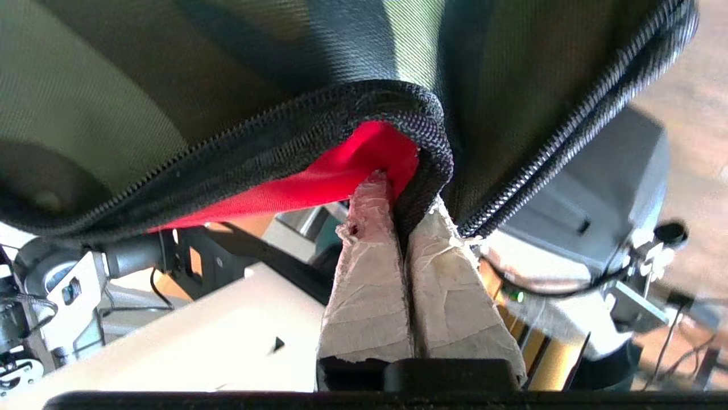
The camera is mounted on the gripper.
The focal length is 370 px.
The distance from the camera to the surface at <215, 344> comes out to 13 inches.
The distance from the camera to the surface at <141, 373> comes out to 12 inches.
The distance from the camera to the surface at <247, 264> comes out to 17 inches.
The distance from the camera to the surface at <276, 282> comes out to 16 inches.
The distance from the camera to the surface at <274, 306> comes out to 15 inches.
